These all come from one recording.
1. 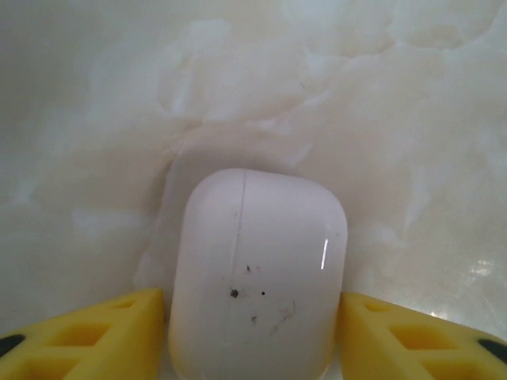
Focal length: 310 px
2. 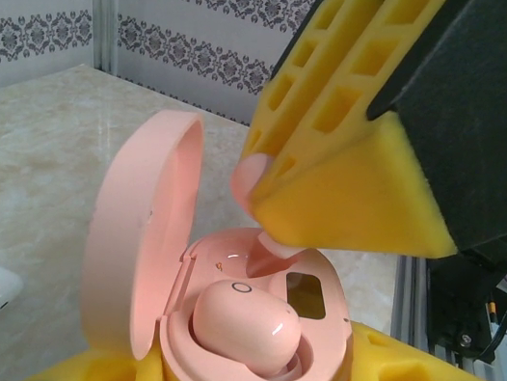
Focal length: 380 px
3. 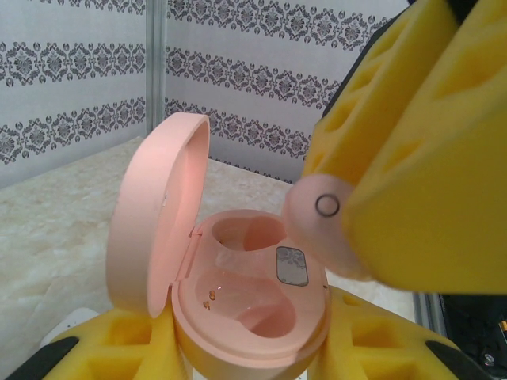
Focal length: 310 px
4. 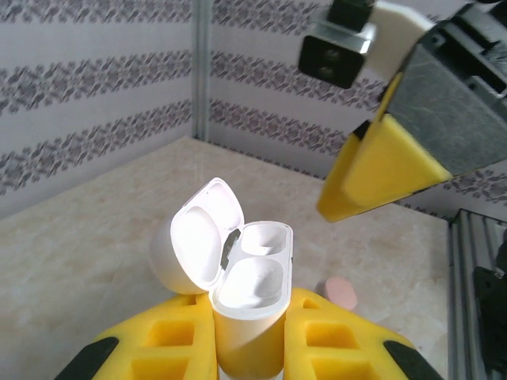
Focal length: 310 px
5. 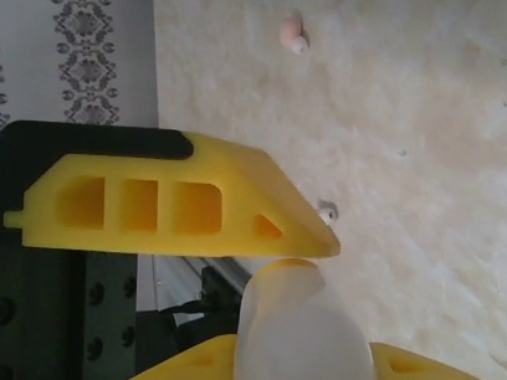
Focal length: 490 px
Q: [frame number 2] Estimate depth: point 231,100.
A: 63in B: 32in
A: B: 32in
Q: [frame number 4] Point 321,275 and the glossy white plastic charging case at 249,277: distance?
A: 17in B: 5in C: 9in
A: A: 17in
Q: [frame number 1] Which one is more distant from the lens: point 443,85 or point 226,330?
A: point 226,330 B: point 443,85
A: B: point 443,85
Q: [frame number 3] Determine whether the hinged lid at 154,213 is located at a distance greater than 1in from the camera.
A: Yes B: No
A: A: Yes
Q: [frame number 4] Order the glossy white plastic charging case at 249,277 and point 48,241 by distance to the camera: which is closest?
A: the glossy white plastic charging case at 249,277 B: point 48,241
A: A: the glossy white plastic charging case at 249,277
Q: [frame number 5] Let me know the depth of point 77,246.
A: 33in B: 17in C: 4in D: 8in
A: C: 4in
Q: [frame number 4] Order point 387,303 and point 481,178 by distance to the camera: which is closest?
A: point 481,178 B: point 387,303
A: B: point 387,303
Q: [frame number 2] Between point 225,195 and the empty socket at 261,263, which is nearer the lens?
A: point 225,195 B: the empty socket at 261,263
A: B: the empty socket at 261,263
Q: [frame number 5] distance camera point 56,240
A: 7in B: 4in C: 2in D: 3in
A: B: 4in
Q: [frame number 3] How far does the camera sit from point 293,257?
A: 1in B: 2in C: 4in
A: C: 4in
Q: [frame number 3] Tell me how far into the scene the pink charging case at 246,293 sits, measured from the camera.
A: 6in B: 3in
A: B: 3in
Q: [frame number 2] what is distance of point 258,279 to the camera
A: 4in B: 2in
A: A: 4in
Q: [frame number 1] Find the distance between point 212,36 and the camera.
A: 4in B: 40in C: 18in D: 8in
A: A: 4in
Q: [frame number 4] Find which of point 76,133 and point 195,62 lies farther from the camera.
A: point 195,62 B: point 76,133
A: A: point 195,62
